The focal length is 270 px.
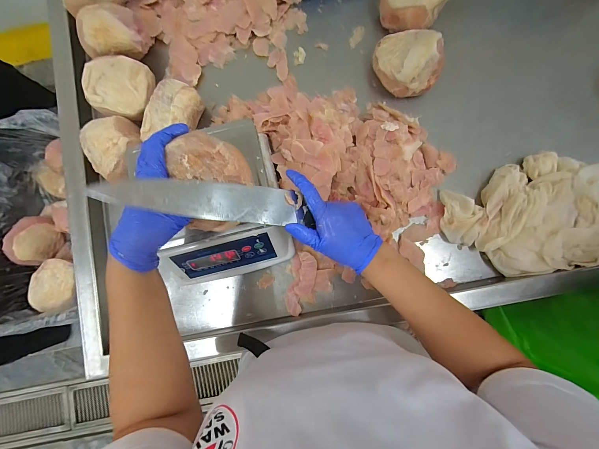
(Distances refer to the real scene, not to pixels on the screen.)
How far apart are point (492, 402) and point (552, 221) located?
0.352m

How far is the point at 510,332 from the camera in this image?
0.740 metres

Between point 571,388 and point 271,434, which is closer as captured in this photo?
point 271,434

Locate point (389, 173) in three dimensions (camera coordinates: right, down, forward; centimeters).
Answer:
(16.6, -9.4, 50.2)

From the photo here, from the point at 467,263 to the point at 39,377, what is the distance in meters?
2.023

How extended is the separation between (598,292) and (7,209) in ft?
4.510

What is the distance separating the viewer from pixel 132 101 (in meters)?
0.538

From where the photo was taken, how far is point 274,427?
21.7cm

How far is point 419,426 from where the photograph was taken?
196 mm

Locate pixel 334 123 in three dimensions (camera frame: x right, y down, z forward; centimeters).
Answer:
(6.7, -19.2, 52.1)

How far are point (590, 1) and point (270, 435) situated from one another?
1.014 m

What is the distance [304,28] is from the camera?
0.602 metres

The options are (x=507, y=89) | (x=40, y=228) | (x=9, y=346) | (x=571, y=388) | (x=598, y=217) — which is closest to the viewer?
(x=571, y=388)

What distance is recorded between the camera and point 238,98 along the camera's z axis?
0.579 metres

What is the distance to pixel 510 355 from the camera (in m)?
0.312

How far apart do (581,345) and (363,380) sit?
0.579m

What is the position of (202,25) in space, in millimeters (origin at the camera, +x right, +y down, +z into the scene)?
(-206, -423, 580)

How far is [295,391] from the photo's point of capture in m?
0.248

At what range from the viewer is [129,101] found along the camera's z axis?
1.761 ft

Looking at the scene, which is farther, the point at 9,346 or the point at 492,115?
the point at 9,346

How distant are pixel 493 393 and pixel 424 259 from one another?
0.271 m

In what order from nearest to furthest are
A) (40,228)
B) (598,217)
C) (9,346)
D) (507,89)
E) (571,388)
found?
(571,388)
(598,217)
(507,89)
(40,228)
(9,346)

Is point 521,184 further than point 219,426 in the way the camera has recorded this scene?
Yes
